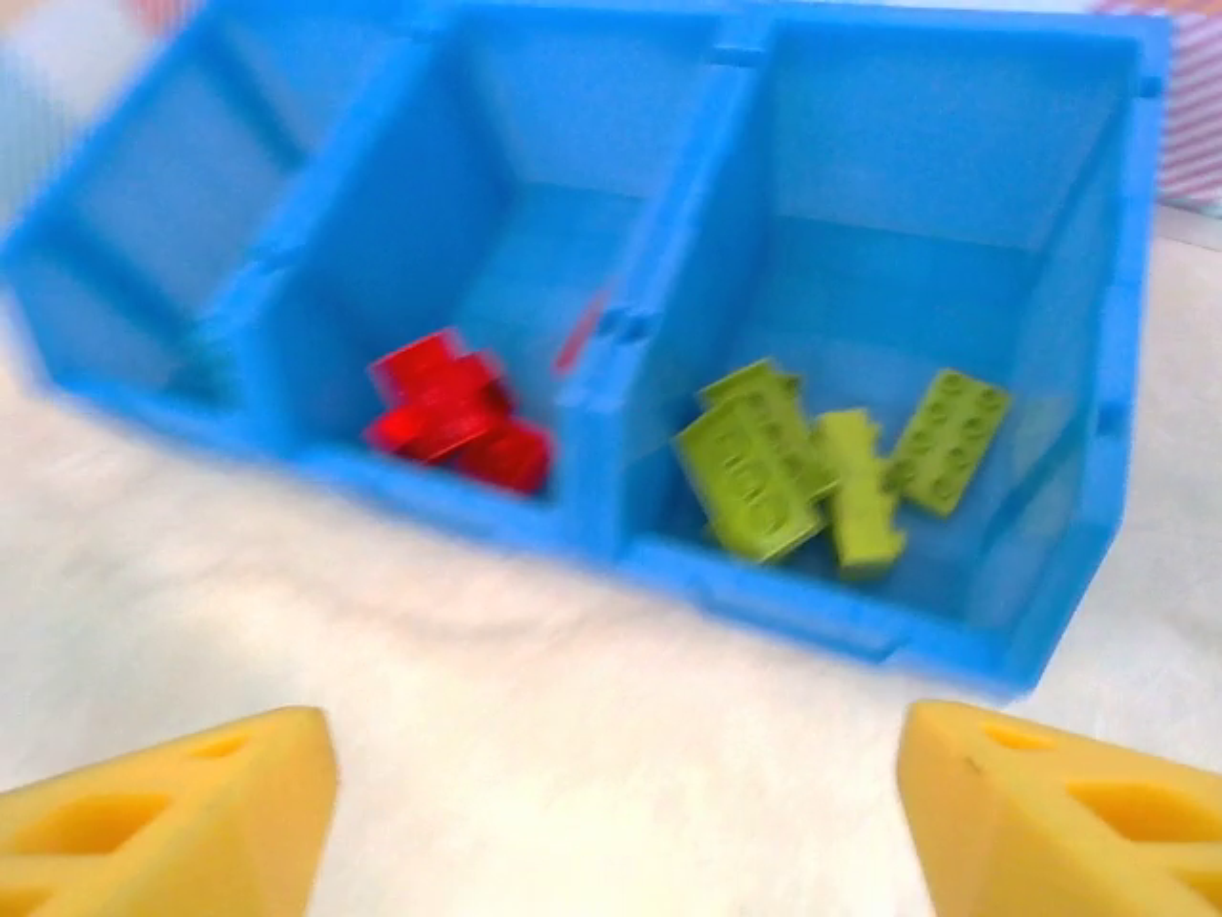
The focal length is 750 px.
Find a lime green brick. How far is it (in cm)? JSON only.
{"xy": [951, 428], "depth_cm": 31.9}
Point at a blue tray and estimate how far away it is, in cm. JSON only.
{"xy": [863, 195], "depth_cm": 36.7}
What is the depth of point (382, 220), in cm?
34.2
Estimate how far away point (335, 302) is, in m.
0.326
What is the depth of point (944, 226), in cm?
36.5
